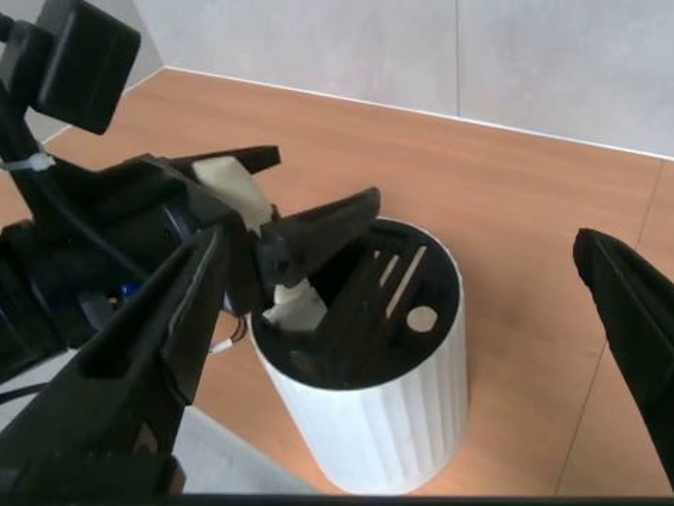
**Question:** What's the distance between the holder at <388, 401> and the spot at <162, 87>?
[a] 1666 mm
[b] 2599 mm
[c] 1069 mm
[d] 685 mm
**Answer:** c

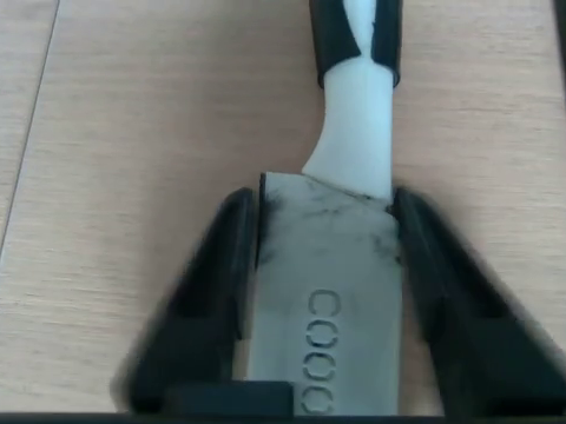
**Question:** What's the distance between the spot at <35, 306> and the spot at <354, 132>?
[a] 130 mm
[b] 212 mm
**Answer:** a

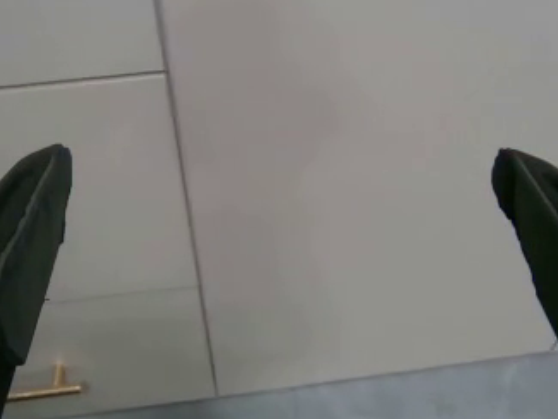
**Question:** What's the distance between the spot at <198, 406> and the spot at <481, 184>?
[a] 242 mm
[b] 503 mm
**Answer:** b

